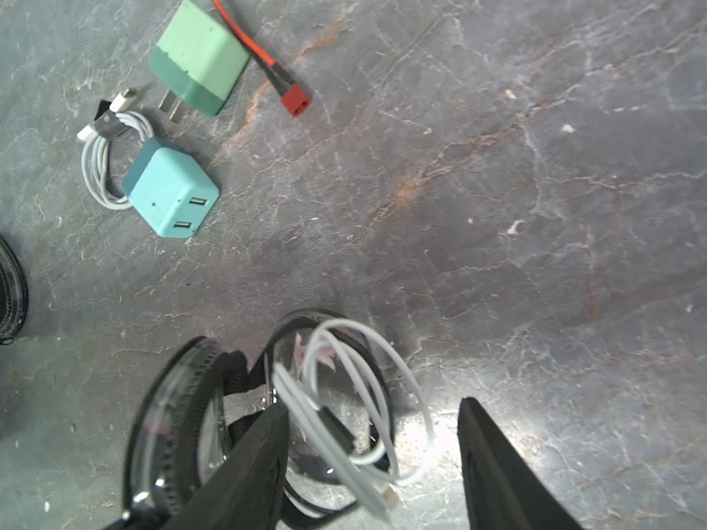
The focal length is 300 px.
Sweeping right in the camera image, does the gripper travel toward or away from the green adapter at (198, 58)?
Answer: away from
If a sensor reports each object's distance from the lens in meters, which reading would be higher, the green adapter at (198, 58) or the pouch?
Answer: the green adapter
Printing this photo line by line beginning at the top, would the pouch start printing later than the teal adapter at (172, 192)?
Answer: yes
Calling sorted(objects, key=lambda o: o.y) on pixel coordinates with y pointing down, which is first, the green adapter at (198, 58) or the pouch?
Answer: the green adapter
If the photo were rotated a quarter turn clockwise, would the green adapter at (198, 58) end up nearer the top or bottom?
Answer: top
